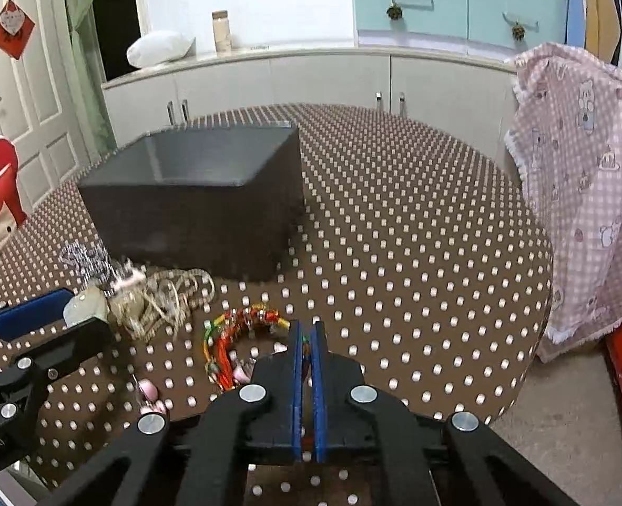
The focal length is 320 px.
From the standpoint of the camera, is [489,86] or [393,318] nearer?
[393,318]

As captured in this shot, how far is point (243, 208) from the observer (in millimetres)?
159

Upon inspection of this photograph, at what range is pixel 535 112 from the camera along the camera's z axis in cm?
72.1

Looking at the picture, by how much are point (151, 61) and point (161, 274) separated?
56.05 inches

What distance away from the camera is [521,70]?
0.695 meters

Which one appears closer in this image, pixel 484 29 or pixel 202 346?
pixel 202 346

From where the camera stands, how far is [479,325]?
15.7 centimetres

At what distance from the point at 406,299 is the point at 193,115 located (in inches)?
44.16

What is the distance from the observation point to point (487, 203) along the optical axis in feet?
0.793

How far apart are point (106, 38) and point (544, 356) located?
3.045 metres

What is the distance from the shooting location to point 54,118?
1.440m

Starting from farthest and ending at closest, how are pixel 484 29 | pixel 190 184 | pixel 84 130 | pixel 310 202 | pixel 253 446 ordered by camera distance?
1. pixel 84 130
2. pixel 484 29
3. pixel 310 202
4. pixel 190 184
5. pixel 253 446

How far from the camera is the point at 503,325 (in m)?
0.154

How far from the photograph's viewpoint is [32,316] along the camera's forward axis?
0.414 ft

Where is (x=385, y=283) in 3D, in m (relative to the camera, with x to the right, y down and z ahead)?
(0.044, 0.018, 0.187)

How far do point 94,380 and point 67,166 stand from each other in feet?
7.175

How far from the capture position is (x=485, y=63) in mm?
736

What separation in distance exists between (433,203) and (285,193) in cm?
12.3

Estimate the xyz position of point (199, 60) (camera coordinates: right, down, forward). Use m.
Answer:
(-0.388, -0.676, 0.948)

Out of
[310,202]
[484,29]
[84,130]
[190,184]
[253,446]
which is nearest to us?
[253,446]

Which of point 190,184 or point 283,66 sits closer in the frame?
point 190,184

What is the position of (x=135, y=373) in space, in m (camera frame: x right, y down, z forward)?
(-0.093, 0.064, 0.146)

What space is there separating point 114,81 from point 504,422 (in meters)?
1.813
